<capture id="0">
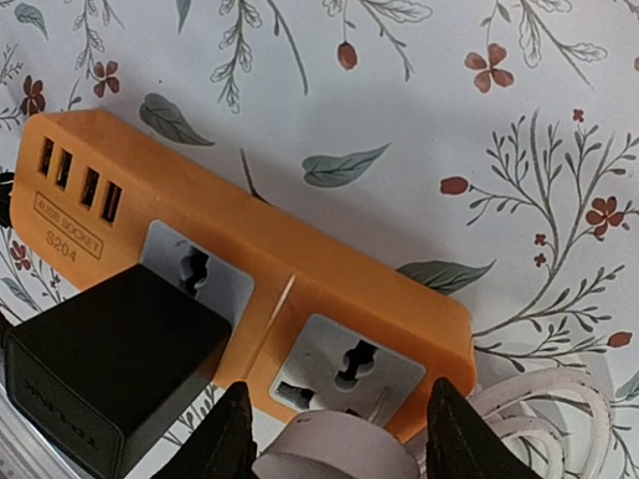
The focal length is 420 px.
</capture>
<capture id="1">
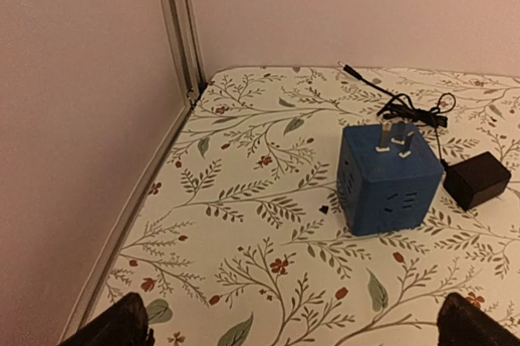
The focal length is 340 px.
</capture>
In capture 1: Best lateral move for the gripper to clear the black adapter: left.
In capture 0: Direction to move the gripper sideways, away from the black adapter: right.
